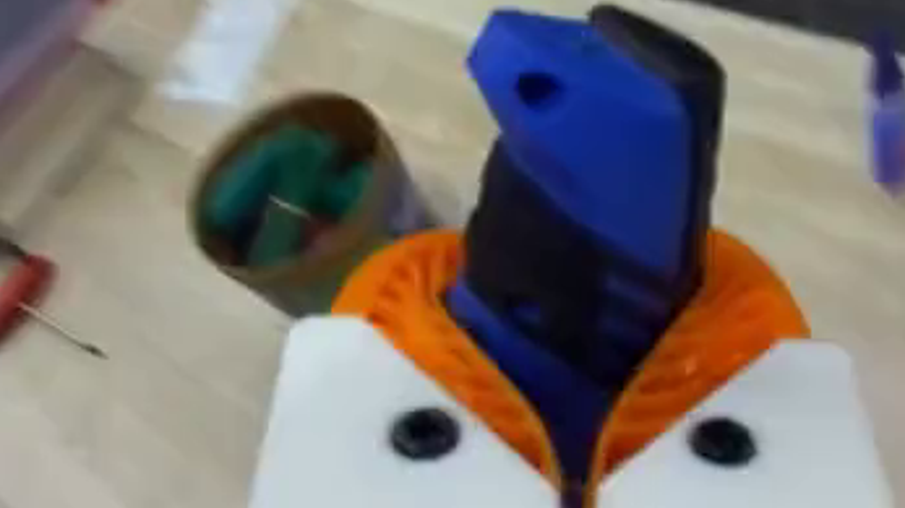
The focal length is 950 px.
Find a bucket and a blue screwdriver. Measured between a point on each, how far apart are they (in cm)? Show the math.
Bucket: pixel (293, 194), depth ≈ 62.3 cm
Blue screwdriver: pixel (593, 170), depth ≈ 15.8 cm
Offset across the image ≈ 17.6 cm
Depth offset = 62.3 − 15.8 = 46.5 cm
Total distance = √(offset across the image² + depth offset²) = √(17.6² + 46.5²) = 49.7 cm
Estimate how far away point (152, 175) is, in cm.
79.8
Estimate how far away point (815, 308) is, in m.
0.54
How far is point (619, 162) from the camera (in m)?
0.16
